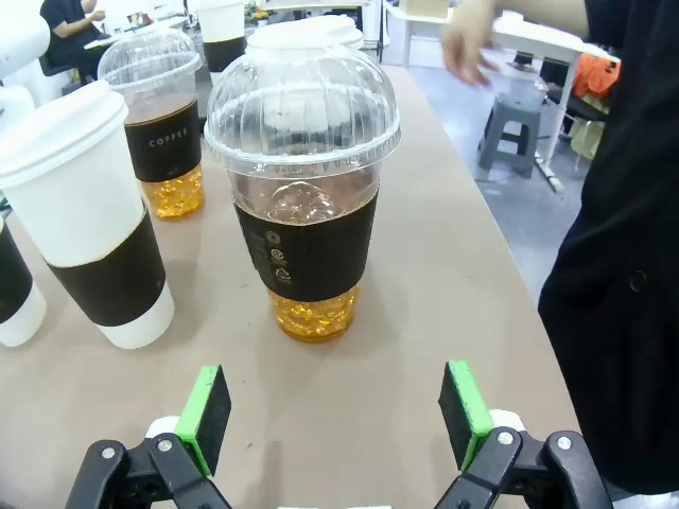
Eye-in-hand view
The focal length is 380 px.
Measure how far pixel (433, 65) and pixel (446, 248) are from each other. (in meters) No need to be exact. 4.18 m
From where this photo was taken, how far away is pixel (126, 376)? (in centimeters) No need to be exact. 23 cm
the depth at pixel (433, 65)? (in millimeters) 3763 mm
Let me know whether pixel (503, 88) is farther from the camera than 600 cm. no
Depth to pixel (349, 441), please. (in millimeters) 205 mm
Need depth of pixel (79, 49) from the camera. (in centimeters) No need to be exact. 192 cm
